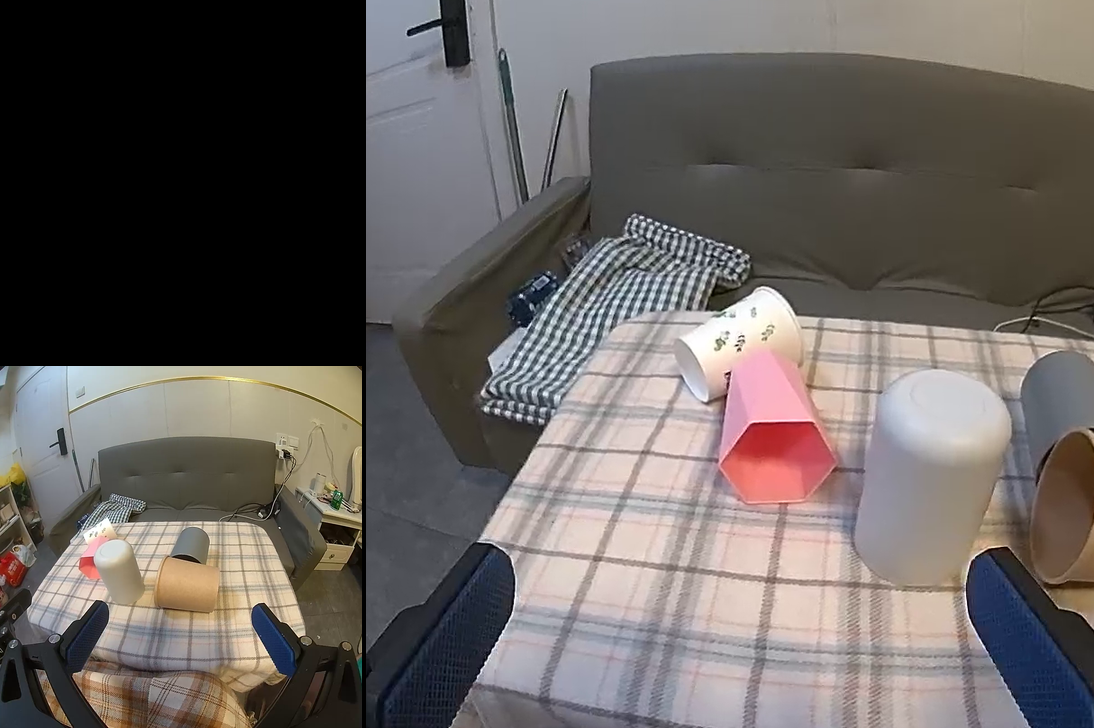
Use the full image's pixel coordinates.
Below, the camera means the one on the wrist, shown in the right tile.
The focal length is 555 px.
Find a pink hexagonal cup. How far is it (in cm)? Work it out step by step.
Location: (777, 439)
Opposite edges: (718, 449), (816, 408)
Size in pixels = √((816 - 718)² + (449 - 408)²) = 106 px
True size ≈ 6.1 cm
Distance = focal length × true size / size in pixels = 555 × 6.1 / 106 = 31.9 cm
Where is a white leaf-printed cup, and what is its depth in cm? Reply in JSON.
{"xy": [737, 346], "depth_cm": 39.8}
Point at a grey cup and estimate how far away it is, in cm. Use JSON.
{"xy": [1071, 398], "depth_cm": 31.3}
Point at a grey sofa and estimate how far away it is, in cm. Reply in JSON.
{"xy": [850, 191], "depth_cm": 98.8}
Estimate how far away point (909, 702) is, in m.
0.224
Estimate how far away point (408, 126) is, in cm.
122.7
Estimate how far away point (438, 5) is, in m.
1.006
